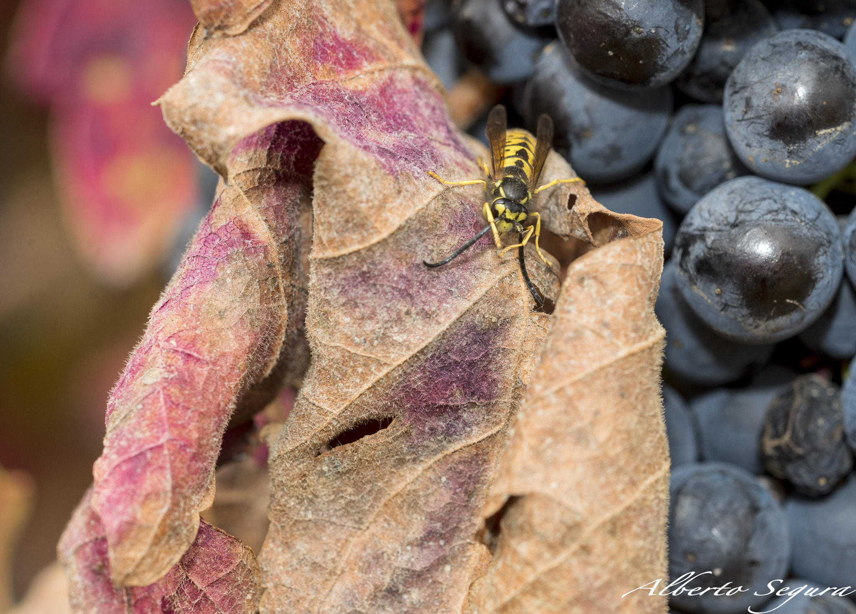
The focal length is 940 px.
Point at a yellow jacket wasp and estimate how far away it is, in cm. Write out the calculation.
Pixel: (510, 187)
Opposite edges: (503, 106), (536, 301)
Size in the image = sqrt((536 - 503)^2 + (301 - 106)^2) = 198 px
Actual size ≈ 1.6 cm
Distance from the camera = focal length * actual size / size in the image = 940 * 1.6 / 198 = 7.6 cm
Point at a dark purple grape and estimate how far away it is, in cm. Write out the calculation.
Pixel: (758, 259)
Opposite edges: (673, 257), (842, 264)
Size in the image = sqrt((842 - 673)^2 + (264 - 257)^2) = 169 px
Actual size ≈ 1.4 cm
Distance from the camera = focal length * actual size / size in the image = 940 * 1.4 / 169 = 7.8 cm
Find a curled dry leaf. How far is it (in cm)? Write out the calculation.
Pixel: (209, 355)
Opposite edges: (116, 582), (301, 126)
Size in the image = sqrt((301 - 116)^2 + (582 - 126)^2) = 492 px
Actual size ≈ 3.5 cm
Distance from the camera = focal length * actual size / size in the image = 940 * 3.5 / 492 = 6.7 cm
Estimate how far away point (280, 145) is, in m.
0.071
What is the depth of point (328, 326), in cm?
6.8
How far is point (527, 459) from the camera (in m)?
0.063
